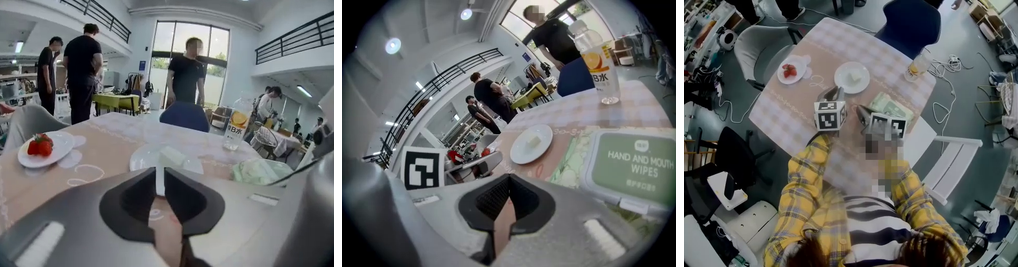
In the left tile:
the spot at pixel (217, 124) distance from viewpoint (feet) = 11
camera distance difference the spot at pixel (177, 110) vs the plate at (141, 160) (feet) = 2
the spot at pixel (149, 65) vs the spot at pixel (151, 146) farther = spot at pixel (149, 65)
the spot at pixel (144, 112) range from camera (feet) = 11
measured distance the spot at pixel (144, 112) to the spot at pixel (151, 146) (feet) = 11
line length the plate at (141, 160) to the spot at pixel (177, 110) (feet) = 2
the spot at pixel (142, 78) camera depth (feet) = 12
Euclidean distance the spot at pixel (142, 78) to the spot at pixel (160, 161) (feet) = 15
